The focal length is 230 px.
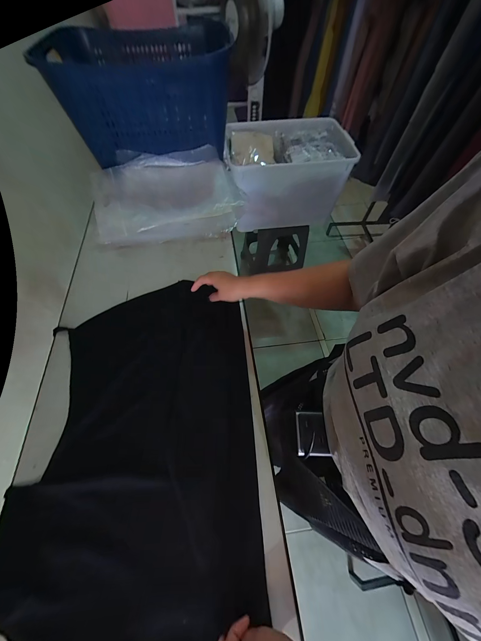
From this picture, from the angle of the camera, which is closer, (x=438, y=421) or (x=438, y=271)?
(x=438, y=421)

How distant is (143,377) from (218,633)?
0.38 metres

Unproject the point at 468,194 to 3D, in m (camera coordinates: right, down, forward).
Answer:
(0.176, -0.098, 0.179)

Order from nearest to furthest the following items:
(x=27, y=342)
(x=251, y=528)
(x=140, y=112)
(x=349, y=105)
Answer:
(x=251, y=528)
(x=140, y=112)
(x=27, y=342)
(x=349, y=105)

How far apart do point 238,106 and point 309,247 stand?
1052mm

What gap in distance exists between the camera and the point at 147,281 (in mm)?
605

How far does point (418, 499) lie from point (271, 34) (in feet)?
7.29

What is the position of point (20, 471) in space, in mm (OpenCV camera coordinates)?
(-385, 265, 405)

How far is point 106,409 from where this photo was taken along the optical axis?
1.468 ft

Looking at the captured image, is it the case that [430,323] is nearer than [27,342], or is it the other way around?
[430,323]

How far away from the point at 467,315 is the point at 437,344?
1.09 inches

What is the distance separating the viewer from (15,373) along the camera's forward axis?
36.44 inches

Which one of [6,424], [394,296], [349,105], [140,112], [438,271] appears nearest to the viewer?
[438,271]

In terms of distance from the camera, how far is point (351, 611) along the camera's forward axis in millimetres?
783

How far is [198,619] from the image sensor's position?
31.7 centimetres

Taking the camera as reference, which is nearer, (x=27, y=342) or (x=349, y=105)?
(x=27, y=342)

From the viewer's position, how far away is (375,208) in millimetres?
1576

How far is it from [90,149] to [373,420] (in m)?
1.01

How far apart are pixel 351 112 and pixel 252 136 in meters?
1.56

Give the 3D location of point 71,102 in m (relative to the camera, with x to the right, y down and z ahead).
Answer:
(-0.453, -0.584, 0.620)

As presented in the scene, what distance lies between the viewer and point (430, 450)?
0.17m

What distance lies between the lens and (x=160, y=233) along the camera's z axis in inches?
26.47

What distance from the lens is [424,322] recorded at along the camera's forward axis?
0.629 feet
